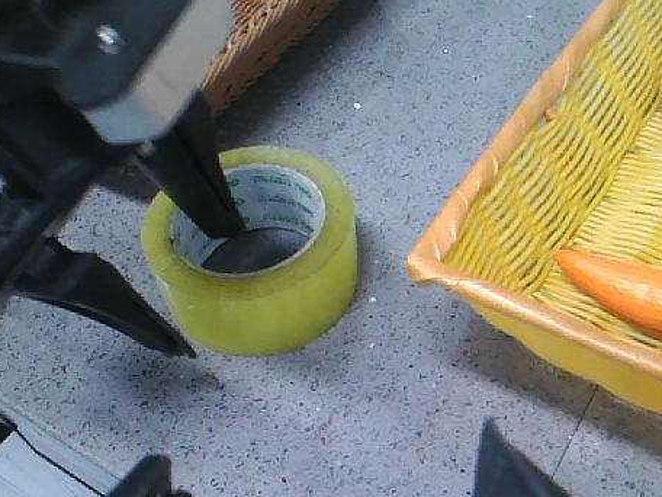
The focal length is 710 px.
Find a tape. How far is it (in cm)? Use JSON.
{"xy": [251, 308], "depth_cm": 34.2}
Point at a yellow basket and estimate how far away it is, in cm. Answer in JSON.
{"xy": [594, 169], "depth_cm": 39.8}
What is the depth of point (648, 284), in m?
0.32
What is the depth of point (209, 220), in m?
0.36
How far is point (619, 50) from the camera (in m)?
0.42
